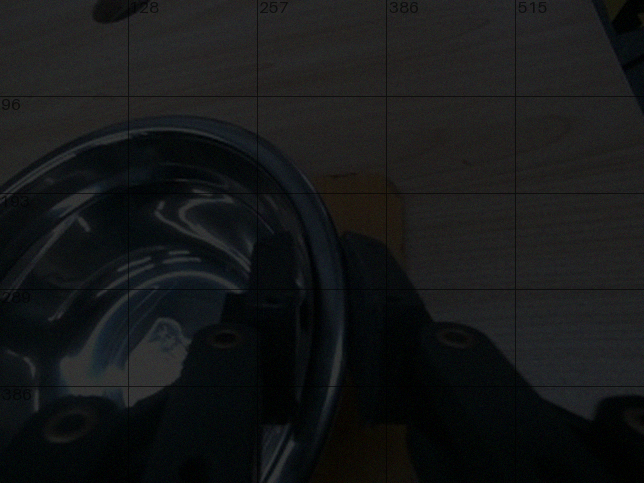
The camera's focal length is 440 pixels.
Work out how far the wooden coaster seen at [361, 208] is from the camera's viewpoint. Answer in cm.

Roughly 15.8 cm.

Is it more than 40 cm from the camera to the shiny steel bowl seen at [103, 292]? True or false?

False.

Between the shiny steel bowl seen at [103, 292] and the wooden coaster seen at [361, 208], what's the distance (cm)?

Roughly 9.8 cm.

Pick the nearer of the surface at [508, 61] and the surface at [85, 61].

The surface at [508, 61].

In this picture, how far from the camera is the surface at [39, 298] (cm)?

Roughly 13.8 cm.

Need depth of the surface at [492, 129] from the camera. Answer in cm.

Roughly 16.8 cm.

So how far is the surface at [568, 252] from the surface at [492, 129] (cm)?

Roughly 5.4 cm.

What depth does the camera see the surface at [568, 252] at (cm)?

Roughly 14.0 cm.

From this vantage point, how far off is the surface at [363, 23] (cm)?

Roughly 21.4 cm.

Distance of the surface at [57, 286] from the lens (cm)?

Roughly 14.2 cm.

